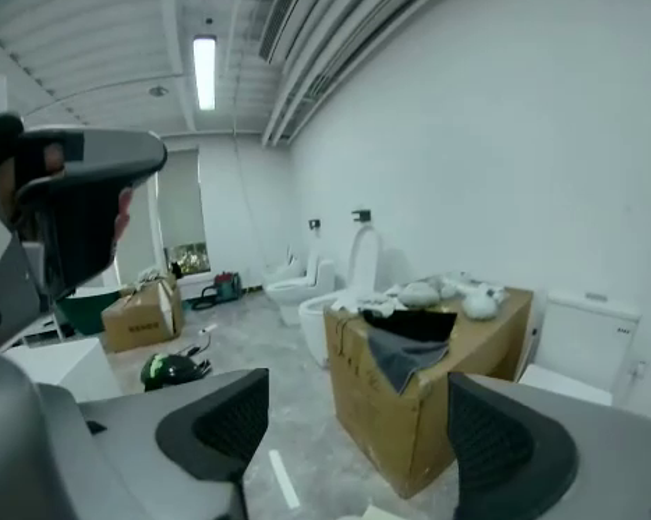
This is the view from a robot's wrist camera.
Checking: how far is point (x=294, y=133) from my camera right now?
(A) 3.01 m
(B) 4.71 m
(A) 3.01 m
How far is point (x=294, y=133) away from point (x=466, y=187)?
(A) 1.41 m
(B) 2.86 m
(C) 2.01 m
(B) 2.86 m
Checking: how far is point (x=464, y=198) from my camera right now?
(A) 2.05 m
(B) 0.97 m
(B) 0.97 m
the depth at point (x=491, y=315)?
(A) 3.19 m
(B) 1.03 m
(C) 1.81 m
(D) 0.58 m
(D) 0.58 m
